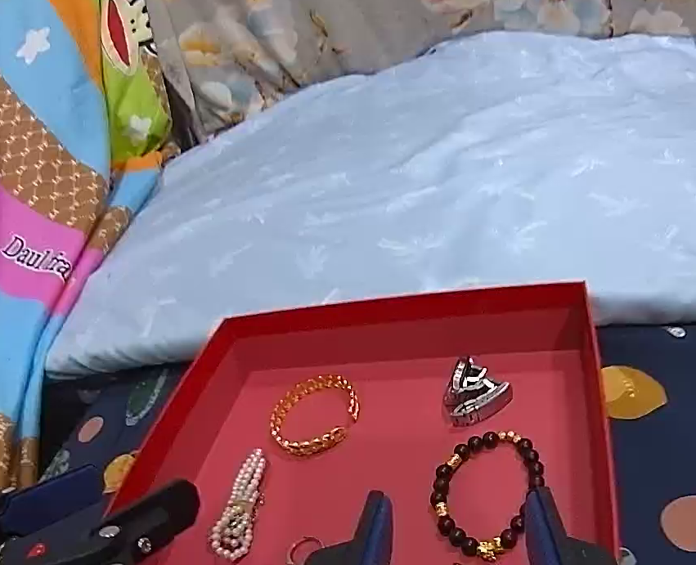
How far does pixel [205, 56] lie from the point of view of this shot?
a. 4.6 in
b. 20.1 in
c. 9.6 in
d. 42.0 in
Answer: d.
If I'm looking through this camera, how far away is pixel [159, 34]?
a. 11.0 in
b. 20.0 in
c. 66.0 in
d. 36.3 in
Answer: d.
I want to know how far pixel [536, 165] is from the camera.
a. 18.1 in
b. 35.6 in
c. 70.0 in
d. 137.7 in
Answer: a.
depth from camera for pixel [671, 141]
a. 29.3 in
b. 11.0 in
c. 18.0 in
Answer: c.
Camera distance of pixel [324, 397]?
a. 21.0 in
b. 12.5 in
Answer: b.
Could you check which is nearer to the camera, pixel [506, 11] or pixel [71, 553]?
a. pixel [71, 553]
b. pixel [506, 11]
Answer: a.
